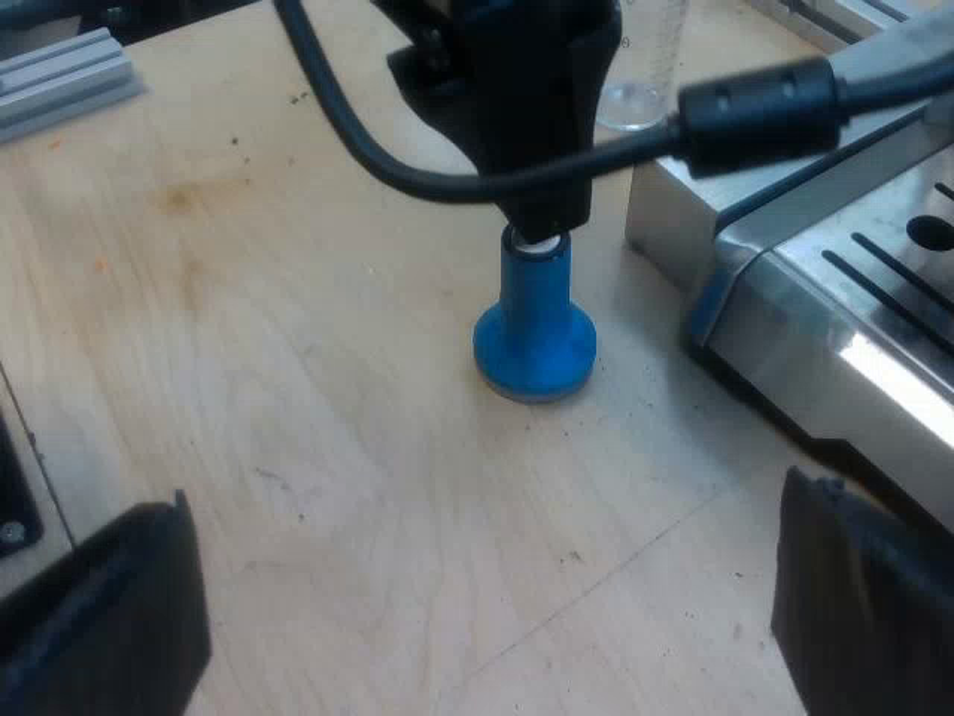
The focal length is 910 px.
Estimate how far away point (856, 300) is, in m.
0.320
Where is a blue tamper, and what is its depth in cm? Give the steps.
Pixel: (534, 342)
Edge pixels: (485, 314), (585, 314)
Size in pixels = 585 - 485 = 100 px
Physical size ≈ 4.1 cm
Depth = focal length · physical size / size in pixels = 910 · 4.1 / 100 = 37.3 cm
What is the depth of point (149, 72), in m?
0.514
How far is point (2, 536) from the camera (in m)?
0.328
